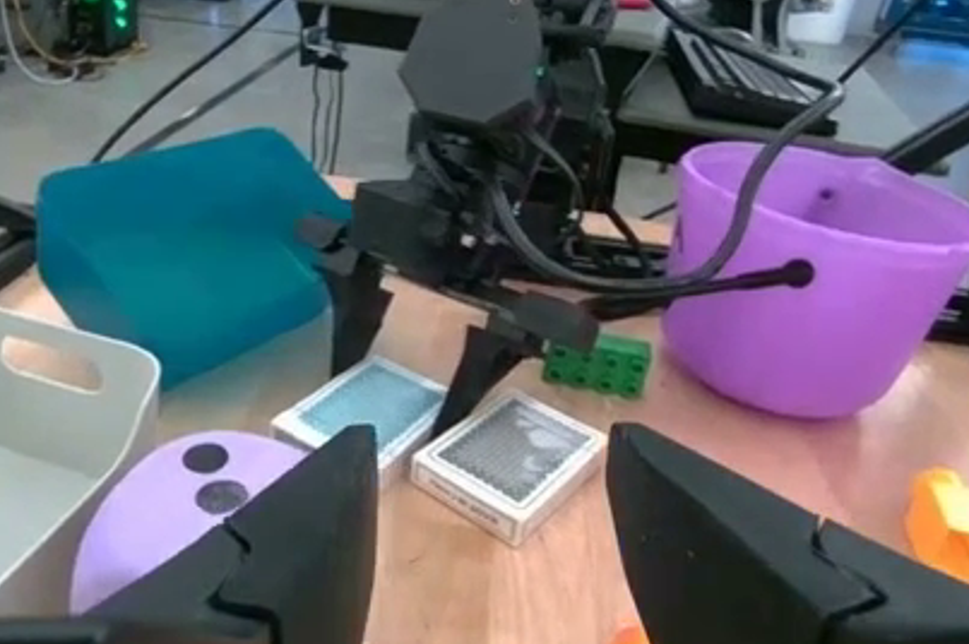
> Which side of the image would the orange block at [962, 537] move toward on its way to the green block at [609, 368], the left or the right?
left
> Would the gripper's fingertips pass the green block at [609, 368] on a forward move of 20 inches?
yes
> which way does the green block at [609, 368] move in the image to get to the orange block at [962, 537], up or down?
down
